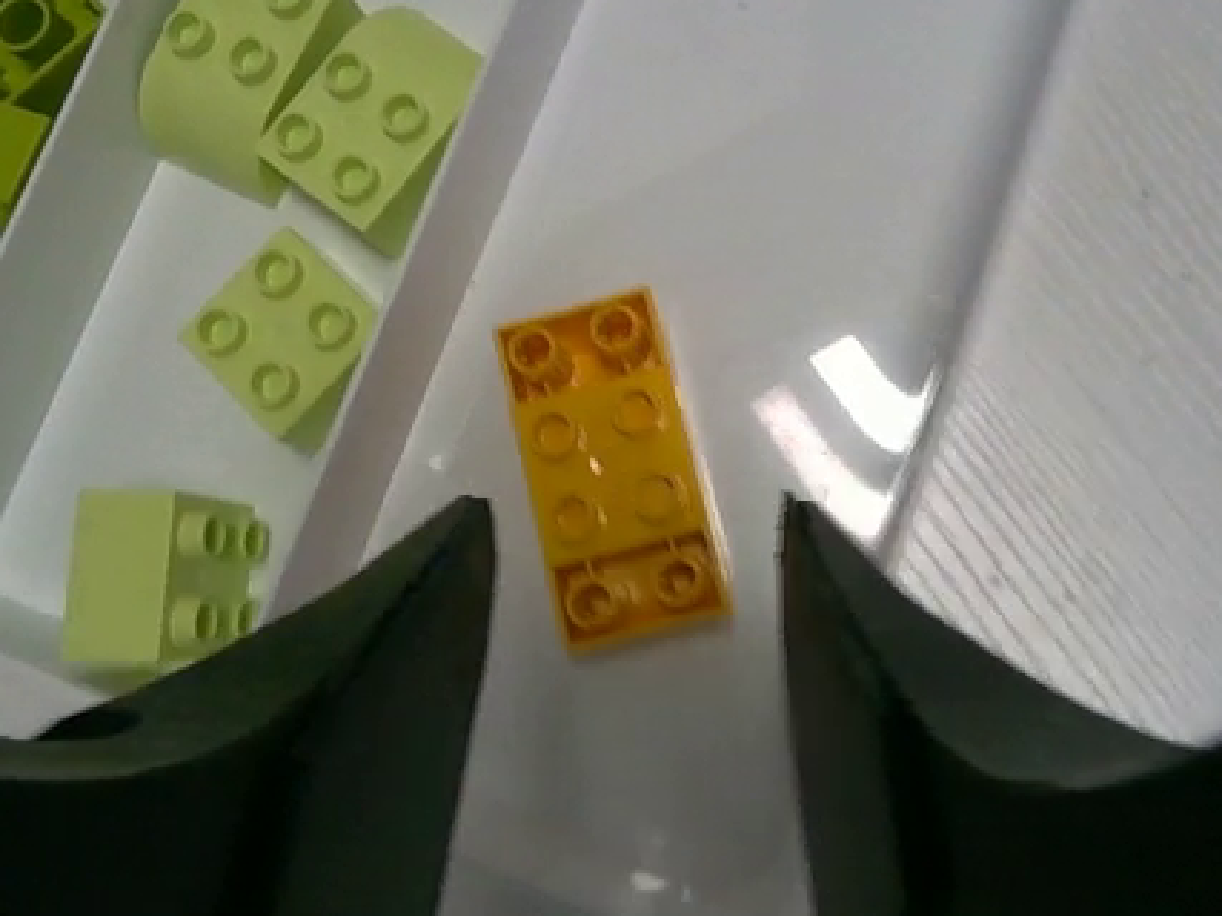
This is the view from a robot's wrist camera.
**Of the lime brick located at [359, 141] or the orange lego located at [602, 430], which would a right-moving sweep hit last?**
the orange lego

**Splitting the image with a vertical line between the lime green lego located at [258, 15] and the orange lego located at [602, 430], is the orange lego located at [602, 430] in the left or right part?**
right

